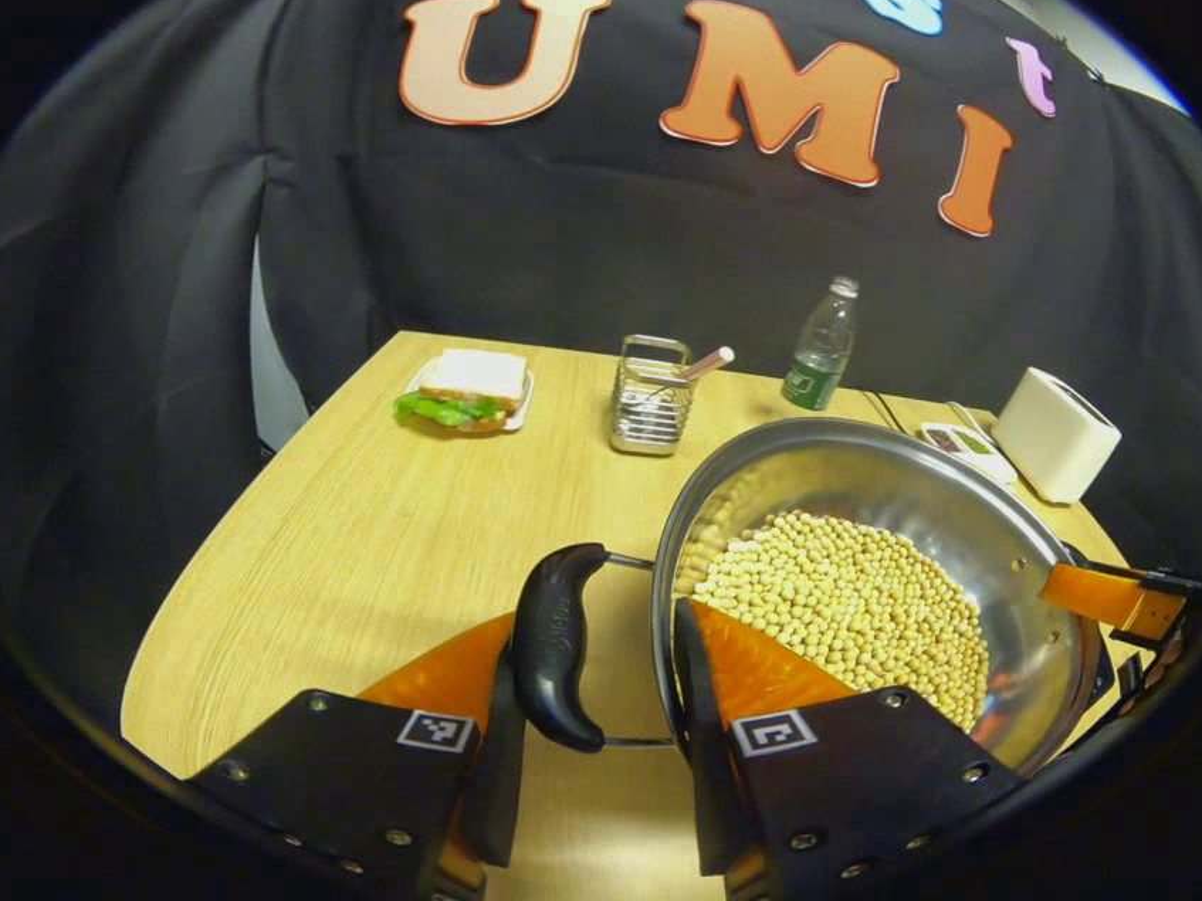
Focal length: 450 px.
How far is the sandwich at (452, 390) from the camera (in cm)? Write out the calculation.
Real size: about 11.9 cm
Edges: (412, 390), (525, 390)
Apparent size = 525 - 412 = 113 px
Distance = focal length * real size / apparent size = 450 * 11.9 / 113 = 47.4 cm
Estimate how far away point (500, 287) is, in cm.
72.7
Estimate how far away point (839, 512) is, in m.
0.24
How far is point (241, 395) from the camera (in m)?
0.59
